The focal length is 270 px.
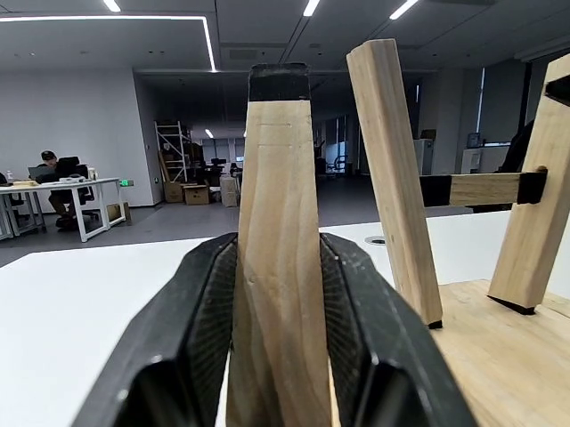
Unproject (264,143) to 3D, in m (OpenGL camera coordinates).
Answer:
(-0.008, 0.034, -0.110)

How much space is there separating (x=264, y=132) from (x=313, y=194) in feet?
0.115

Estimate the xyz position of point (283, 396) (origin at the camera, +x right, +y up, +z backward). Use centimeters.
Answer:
(0.0, -4.9, -7.8)

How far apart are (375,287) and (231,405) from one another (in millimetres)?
55

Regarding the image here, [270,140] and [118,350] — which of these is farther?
[270,140]

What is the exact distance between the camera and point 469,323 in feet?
0.798

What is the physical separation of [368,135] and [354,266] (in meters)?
0.176

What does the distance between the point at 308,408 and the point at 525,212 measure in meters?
0.277

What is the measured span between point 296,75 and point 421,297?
20.0 cm

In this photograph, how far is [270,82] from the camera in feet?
0.404

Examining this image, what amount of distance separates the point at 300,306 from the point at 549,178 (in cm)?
26.7

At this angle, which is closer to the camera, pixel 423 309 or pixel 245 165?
pixel 245 165

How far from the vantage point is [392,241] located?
9.24 inches

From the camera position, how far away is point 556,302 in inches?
10.65

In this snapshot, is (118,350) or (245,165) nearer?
(118,350)

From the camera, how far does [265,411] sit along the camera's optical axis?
0.078m

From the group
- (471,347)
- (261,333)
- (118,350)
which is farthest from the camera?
(471,347)

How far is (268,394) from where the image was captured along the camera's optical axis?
7.9 centimetres

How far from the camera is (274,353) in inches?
3.21

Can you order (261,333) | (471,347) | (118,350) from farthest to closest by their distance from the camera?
(471,347) > (261,333) > (118,350)

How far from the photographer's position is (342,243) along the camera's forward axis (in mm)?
88

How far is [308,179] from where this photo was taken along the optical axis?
103mm

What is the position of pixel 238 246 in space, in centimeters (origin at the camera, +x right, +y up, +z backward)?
(-1.6, -0.7, -9.3)
